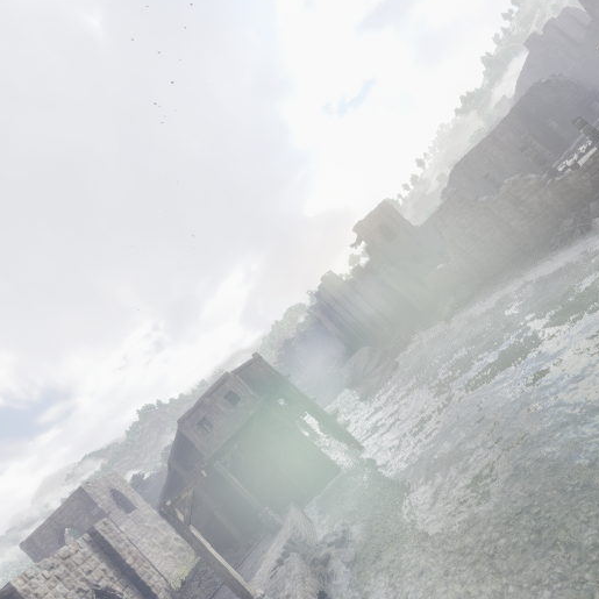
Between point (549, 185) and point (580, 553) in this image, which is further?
point (549, 185)

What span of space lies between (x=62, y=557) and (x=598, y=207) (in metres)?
29.0

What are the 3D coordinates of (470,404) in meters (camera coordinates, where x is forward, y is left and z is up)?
(17.13, -8.23, -5.05)

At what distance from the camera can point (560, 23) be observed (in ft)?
158

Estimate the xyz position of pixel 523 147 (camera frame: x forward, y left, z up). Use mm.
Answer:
(24015, -14970, 10072)

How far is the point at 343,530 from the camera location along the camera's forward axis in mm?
15679

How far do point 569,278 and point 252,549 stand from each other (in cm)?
2238

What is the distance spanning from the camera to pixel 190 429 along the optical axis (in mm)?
24210

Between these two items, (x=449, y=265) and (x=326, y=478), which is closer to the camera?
(x=326, y=478)

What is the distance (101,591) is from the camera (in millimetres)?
14309

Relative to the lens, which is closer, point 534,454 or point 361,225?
point 534,454

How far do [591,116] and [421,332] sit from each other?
2603cm

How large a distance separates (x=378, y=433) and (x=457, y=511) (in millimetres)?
14599

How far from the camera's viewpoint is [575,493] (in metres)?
8.25

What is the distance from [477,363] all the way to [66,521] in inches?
1332

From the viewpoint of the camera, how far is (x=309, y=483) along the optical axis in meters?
25.3

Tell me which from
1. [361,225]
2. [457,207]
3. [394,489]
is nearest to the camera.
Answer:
[394,489]

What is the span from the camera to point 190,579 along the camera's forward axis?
2615cm

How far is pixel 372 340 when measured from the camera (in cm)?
5980

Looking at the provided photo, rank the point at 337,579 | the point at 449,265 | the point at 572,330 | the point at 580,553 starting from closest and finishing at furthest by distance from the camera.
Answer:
the point at 580,553
the point at 337,579
the point at 572,330
the point at 449,265

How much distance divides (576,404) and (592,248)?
1142cm

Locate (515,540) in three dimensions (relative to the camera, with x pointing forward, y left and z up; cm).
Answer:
(854, -530, -590)

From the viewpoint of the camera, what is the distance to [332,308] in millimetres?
64966
